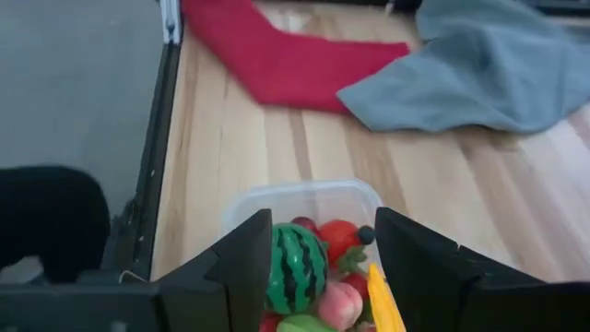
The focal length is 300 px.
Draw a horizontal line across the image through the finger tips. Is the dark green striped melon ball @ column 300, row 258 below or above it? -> below
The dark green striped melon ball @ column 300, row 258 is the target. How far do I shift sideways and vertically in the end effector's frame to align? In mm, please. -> left by 8 millimeters, down by 64 millimeters
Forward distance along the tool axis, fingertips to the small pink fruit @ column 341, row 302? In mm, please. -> ~56 millimeters
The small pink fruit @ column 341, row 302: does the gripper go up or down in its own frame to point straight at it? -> down
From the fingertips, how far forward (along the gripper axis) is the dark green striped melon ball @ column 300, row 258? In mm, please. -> ~61 millimeters
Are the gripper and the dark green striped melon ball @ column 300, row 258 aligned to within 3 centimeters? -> no
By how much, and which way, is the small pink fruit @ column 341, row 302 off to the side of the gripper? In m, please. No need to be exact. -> right by 0.02 meters
